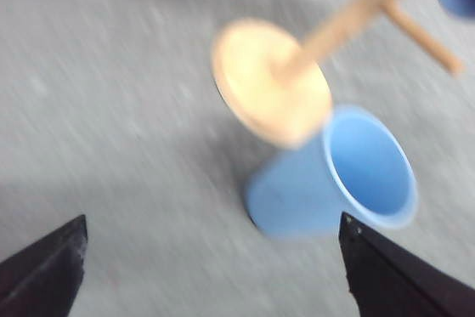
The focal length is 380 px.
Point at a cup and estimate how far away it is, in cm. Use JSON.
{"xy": [353, 170], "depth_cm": 31.4}
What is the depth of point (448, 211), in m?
0.488
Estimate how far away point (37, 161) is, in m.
0.262
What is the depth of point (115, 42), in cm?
34.0
